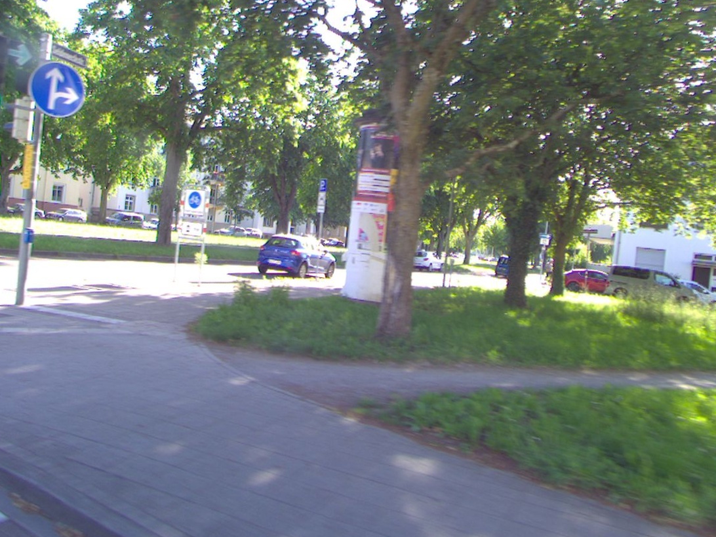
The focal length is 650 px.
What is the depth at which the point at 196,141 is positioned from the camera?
30.7 metres

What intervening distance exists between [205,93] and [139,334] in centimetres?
2140

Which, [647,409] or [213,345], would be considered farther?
[213,345]

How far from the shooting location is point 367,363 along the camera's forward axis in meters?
7.41

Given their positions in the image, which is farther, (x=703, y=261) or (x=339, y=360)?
(x=703, y=261)

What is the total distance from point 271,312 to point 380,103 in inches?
126

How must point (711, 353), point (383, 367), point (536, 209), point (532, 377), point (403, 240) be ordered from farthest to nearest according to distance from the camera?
1. point (536, 209)
2. point (711, 353)
3. point (403, 240)
4. point (532, 377)
5. point (383, 367)

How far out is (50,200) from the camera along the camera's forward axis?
6647cm

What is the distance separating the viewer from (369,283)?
44.4ft

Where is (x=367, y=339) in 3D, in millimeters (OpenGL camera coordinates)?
(105, -881, -8494)

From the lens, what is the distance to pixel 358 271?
13616 millimetres

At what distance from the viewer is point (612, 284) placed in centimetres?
3379

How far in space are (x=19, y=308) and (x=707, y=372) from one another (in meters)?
10.2

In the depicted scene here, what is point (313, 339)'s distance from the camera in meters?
7.85

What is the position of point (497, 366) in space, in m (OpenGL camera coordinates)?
(1.68, -1.14, -8.09)

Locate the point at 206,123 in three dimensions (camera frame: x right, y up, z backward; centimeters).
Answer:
(-697, 639, -2902)

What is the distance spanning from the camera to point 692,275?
143 feet

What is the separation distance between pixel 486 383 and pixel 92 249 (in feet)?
60.9

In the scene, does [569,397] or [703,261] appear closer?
[569,397]

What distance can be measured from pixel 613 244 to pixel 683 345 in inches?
1405

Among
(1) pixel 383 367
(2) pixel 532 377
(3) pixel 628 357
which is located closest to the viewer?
(1) pixel 383 367

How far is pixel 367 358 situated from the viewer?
7506 millimetres

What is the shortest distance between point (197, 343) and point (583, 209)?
22883 millimetres
